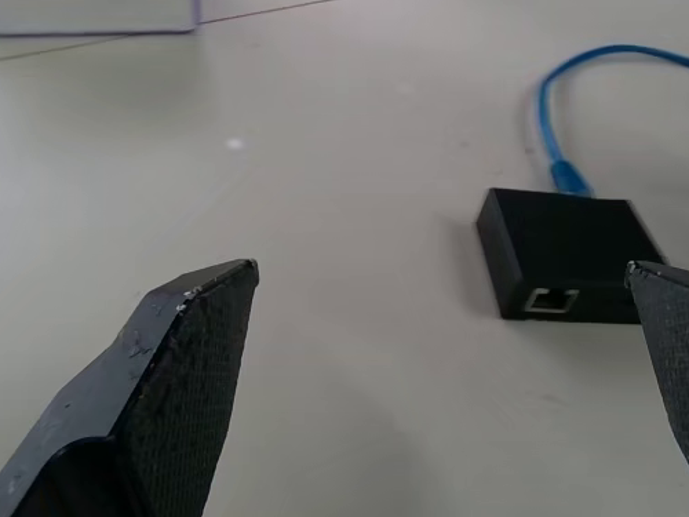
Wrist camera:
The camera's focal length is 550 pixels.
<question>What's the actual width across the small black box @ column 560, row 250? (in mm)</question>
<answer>58 millimeters</answer>
